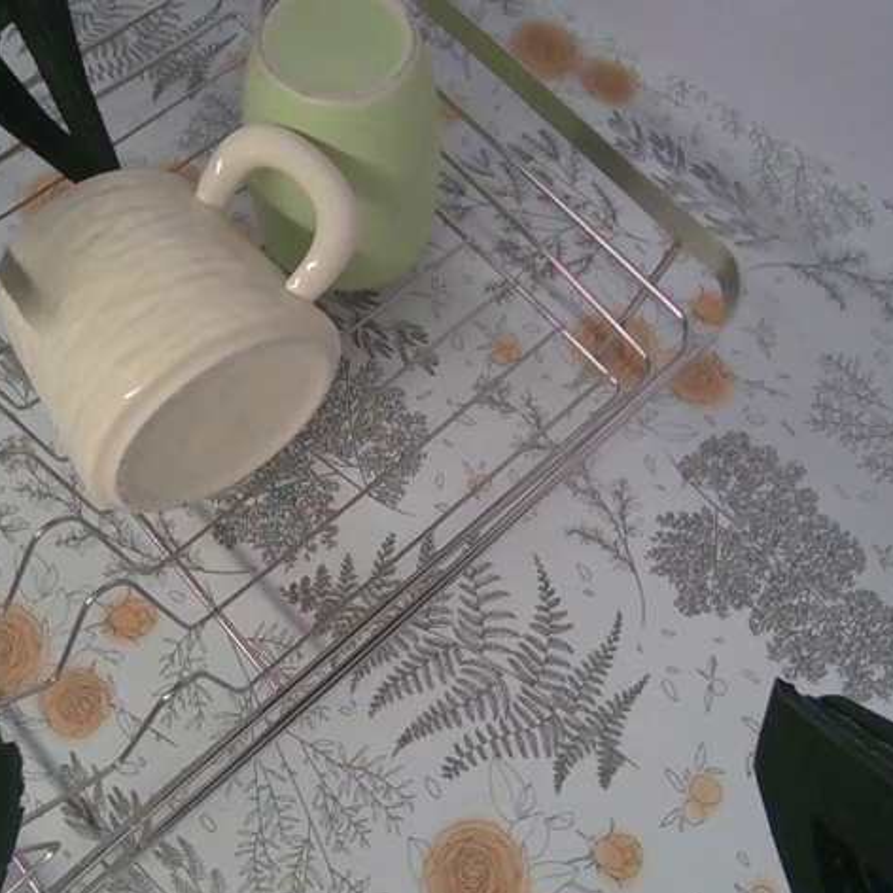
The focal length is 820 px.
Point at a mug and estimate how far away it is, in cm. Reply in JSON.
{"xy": [176, 345], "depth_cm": 24.2}
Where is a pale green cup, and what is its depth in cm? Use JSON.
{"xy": [337, 67], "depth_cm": 27.6}
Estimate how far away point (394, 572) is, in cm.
35.2
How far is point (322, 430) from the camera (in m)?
0.371
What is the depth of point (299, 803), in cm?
32.2
